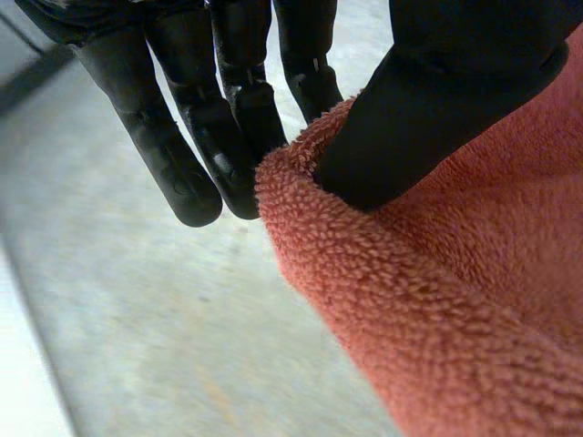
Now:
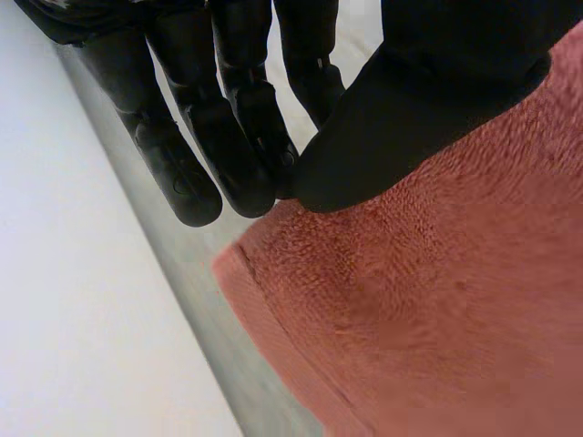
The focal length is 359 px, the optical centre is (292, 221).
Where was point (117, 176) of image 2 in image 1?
[39, 337]
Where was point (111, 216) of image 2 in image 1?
[25, 393]
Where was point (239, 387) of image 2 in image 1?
out of view
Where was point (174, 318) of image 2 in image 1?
out of view
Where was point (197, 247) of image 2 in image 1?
[125, 416]
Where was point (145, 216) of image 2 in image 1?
[69, 383]
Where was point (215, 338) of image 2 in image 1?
out of view
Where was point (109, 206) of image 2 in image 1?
[25, 380]
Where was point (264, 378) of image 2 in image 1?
out of view
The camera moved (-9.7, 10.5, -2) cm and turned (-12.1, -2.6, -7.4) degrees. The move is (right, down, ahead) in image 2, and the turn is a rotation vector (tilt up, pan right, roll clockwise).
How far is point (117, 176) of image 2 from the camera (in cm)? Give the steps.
Match in image 1: (39, 337)
Lens distortion: small
Without the rotation = (39, 337) rotated by (12.1, 2.6, 7.4) degrees = (63, 226)
Parallax in x = 63 − 117 = -54 px
Pixels from centre = 63 − 292 = -229 px
Depth = (focal length × move right − pixels from centre × move ahead) / parallax = (359 × (-9.7) − (-229) × (-2)) / (-54) = (-3482.3 − 458) / (-54) = -3940.3 / (-54) = 73.0 cm
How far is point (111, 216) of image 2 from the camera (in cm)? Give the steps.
Match in image 1: (25, 393)
Lens distortion: small
Without the rotation = (25, 393) rotated by (12.1, 2.6, 7.4) degrees = (52, 273)
Parallax in x = 52 − 111 = -59 px
Pixels from centre = 52 − 292 = -240 px
Depth = (focal length × move right − pixels from centre × move ahead) / parallax = (359 × (-9.7) − (-240) × (-2)) / (-59) = (-3482.3 − 480) / (-59) = -3962.3 / (-59) = 67.2 cm
